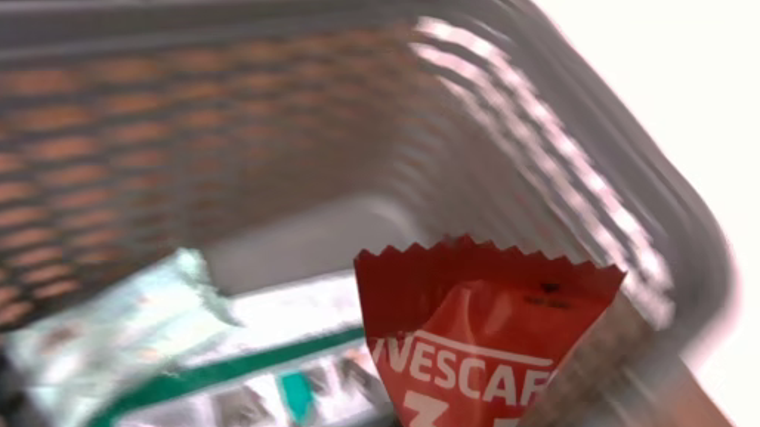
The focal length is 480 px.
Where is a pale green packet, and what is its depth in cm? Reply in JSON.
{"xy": [93, 350], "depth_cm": 32.8}
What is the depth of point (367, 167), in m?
0.491
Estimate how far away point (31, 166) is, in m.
0.261
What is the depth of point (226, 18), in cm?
26.6
